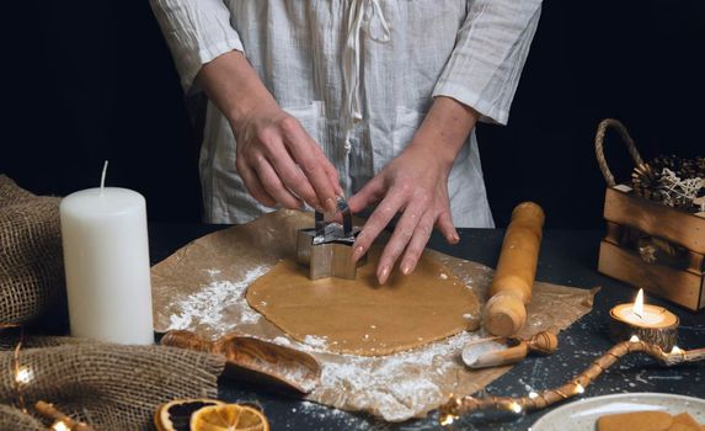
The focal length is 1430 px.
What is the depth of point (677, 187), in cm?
151.0
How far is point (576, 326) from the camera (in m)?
1.479
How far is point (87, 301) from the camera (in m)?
1.358
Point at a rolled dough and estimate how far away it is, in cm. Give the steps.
Pixel: (367, 307)
Edges: (249, 302), (477, 309)
Apparent span = sqrt((477 - 249)**2 + (309 - 302)**2) = 228 px
Real span ~ 24.3 cm
Distance from the camera = focal length * real span / apparent span = 1430 * 24.3 / 228 = 152.4 cm
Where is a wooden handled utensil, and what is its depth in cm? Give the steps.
Pixel: (255, 360)
Edges: (165, 334), (319, 378)
Apparent span = sqrt((319 - 165)**2 + (378 - 334)**2) = 160 px
Real span ~ 15.2 cm
Distance from the camera = focal length * real span / apparent span = 1430 * 15.2 / 160 = 135.8 cm
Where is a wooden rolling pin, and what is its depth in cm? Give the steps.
Pixel: (514, 271)
Edges: (500, 335), (532, 202)
Apparent span = sqrt((532 - 500)**2 + (335 - 202)**2) = 137 px
Real span ~ 14.5 cm
Distance from the camera = focal length * real span / apparent span = 1430 * 14.5 / 137 = 151.4 cm
